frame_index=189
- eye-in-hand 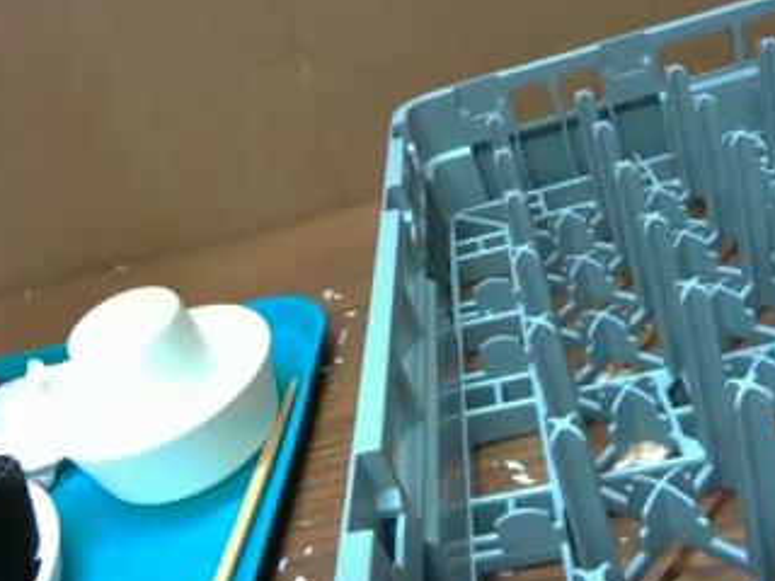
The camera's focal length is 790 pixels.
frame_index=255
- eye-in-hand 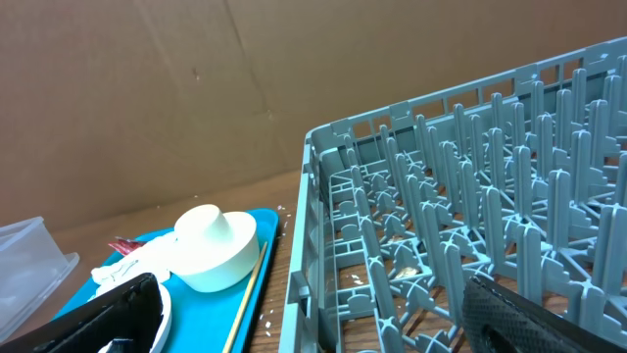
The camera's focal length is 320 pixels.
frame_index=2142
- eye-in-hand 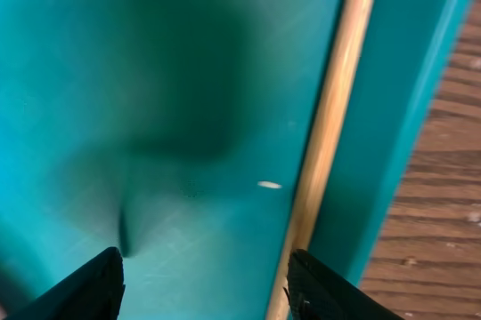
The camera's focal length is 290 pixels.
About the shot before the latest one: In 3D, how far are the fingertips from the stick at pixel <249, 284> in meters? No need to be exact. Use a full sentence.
The Euclidean distance from the gripper fingertips to the stick at pixel <249, 284> is 0.30 metres.
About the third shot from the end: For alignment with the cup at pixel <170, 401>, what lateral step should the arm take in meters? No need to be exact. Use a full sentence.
Measured left/right from the fingertips, the cup at pixel <170, 401> sits 0.11 metres left.
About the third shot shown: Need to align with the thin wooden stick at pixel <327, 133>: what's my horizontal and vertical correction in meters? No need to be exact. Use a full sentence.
Aligning the claw with the thin wooden stick at pixel <327, 133> in the gripper's own frame takes 0.04 metres right and 0.04 metres up.
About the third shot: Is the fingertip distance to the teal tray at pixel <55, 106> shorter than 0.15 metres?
Yes
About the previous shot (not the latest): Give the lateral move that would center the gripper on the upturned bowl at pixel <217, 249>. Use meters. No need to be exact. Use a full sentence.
The lateral move that lines the hand up with the upturned bowl at pixel <217, 249> is 0.11 metres left.
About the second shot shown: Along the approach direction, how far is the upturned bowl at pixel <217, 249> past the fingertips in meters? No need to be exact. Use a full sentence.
Ignoring sideways offset, the upturned bowl at pixel <217, 249> is ahead of the fingertips along the gripper's pointing direction by 0.23 metres.
